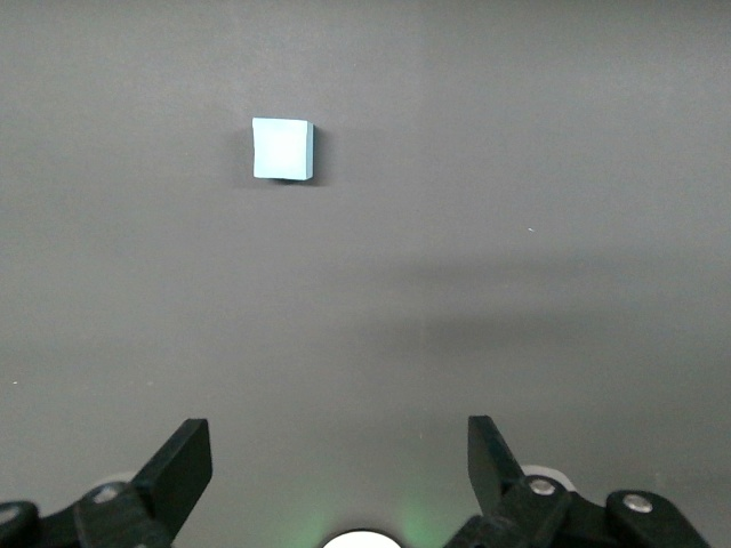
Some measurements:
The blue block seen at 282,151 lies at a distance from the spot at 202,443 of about 0.385 m.
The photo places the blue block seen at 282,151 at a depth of 0.477 m.
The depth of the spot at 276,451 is 0.639 m.
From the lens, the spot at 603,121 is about 0.524 m away.
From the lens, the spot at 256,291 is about 0.576 m away.
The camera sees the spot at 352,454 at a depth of 0.641 m.
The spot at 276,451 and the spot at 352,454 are 0.109 m apart.
